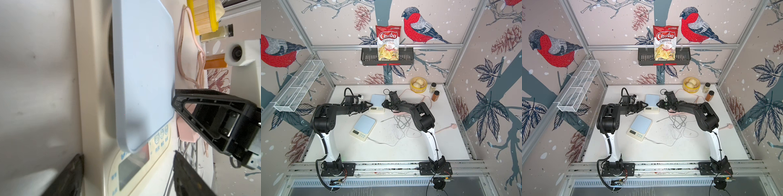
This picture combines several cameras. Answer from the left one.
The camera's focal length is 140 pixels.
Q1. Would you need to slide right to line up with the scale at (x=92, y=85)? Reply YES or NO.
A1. NO

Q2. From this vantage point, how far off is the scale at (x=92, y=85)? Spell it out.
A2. nine centimetres

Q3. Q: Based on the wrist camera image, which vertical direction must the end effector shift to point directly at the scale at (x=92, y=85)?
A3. up

